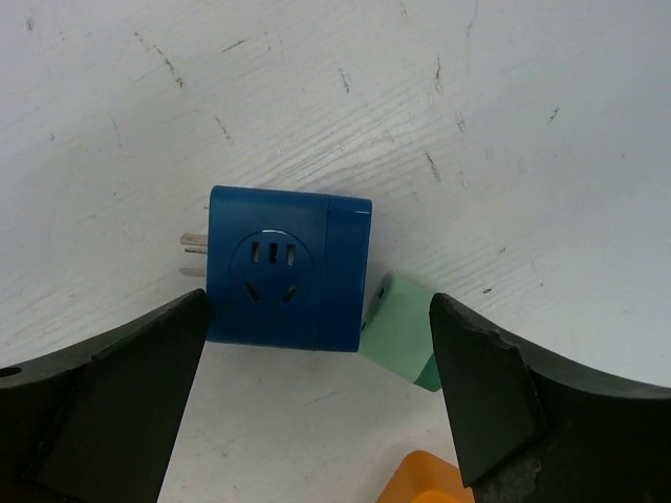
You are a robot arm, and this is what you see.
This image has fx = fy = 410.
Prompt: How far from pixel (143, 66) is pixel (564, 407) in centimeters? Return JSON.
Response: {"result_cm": 21.6}

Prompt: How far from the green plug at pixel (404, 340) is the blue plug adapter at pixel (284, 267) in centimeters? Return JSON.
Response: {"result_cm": 7.2}

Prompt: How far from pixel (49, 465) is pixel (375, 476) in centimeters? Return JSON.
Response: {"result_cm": 19.1}

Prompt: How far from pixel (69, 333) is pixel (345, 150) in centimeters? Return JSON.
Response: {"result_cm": 17.2}

